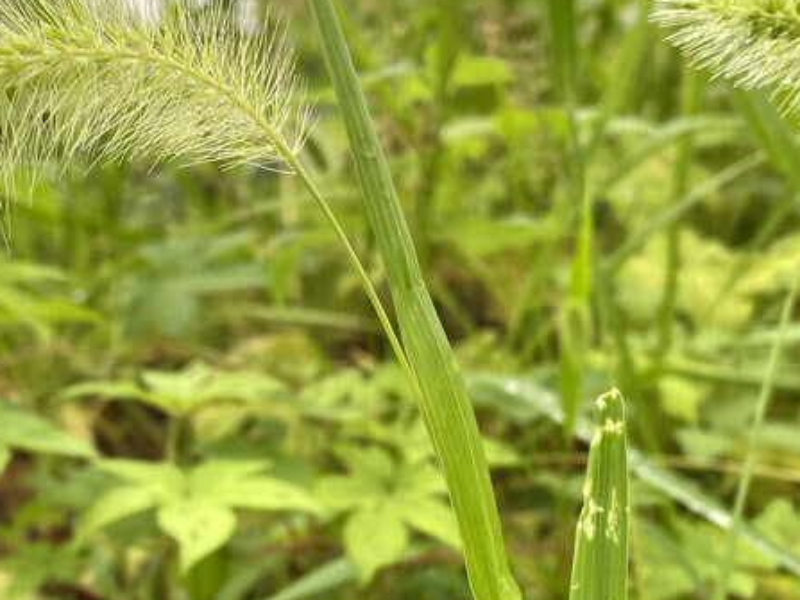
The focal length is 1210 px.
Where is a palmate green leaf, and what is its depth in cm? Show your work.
Position in the image: (194, 500)
Endpoints: (83, 514), (312, 497)
Size in pixels = sqrt((312 - 83)^2 + (514 - 497)^2) = 230 px
Physical size: about 5.6 cm
Distance = focal length * physical size / size in pixels = 1210 * 5.6 / 230 = 29.5 cm
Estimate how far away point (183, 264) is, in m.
0.392
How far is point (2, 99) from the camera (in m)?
0.186
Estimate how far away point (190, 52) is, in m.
0.185
